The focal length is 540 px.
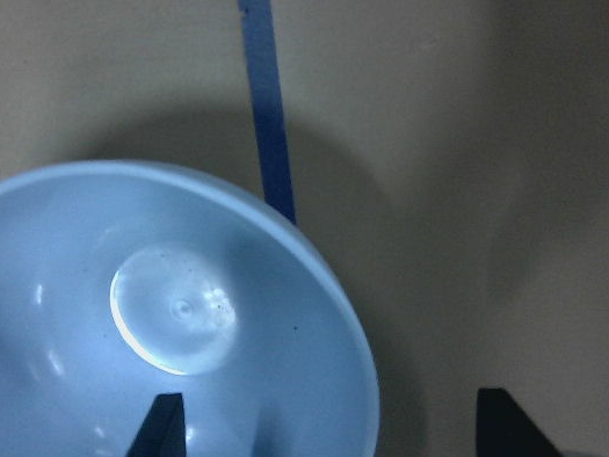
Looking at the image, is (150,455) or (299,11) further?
(299,11)

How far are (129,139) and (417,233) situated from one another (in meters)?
0.104

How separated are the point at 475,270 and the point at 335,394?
0.066 m

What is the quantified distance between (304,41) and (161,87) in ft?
0.162

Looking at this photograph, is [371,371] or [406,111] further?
[406,111]

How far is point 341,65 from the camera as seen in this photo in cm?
17.0

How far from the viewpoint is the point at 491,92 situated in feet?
0.559

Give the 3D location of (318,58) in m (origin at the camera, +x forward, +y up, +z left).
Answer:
(0.169, 0.054, -0.004)

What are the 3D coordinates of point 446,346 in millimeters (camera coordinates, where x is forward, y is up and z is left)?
(202, -44, -52)

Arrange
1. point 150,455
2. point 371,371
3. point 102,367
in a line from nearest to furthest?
point 150,455 < point 371,371 < point 102,367

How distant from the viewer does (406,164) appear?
18.0cm

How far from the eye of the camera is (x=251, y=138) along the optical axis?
0.590 feet

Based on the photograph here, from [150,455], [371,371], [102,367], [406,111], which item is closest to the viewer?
[150,455]

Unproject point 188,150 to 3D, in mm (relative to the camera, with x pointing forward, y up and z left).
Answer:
(183, 27, 40)

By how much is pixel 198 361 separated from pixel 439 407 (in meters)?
0.094

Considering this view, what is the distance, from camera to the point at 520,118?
0.567 ft

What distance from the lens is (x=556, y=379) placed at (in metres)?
0.204

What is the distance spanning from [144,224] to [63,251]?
0.028 metres

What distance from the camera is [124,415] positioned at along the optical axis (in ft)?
0.665

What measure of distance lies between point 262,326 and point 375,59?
0.099m

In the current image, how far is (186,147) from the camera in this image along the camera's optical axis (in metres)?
0.183

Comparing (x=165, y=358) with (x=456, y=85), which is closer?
(x=456, y=85)

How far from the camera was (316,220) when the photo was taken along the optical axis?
18.9 cm
